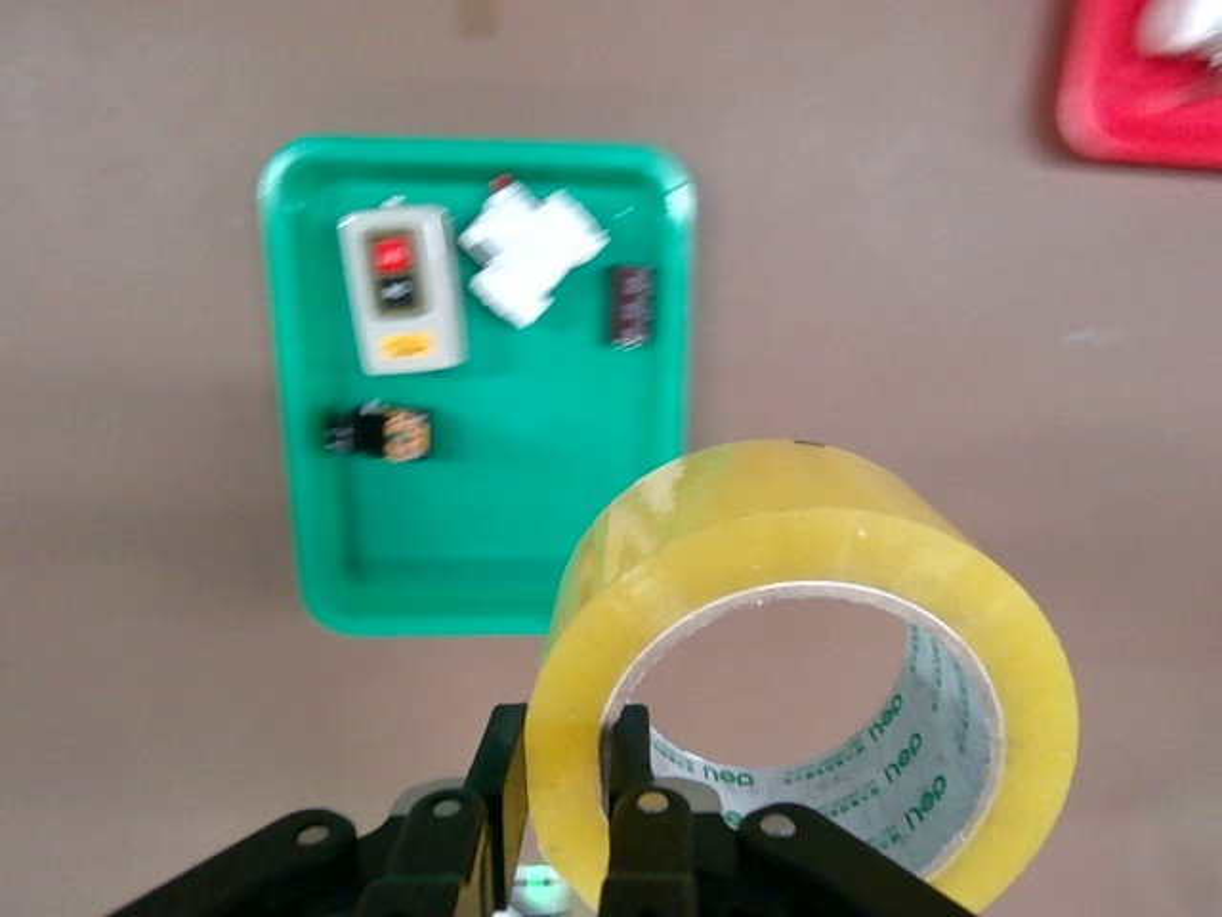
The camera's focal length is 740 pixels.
how far is the tape from the camera along each axis (x right, y down, z forward)? give three numbers in mm.
Answer: 73, 69, 161
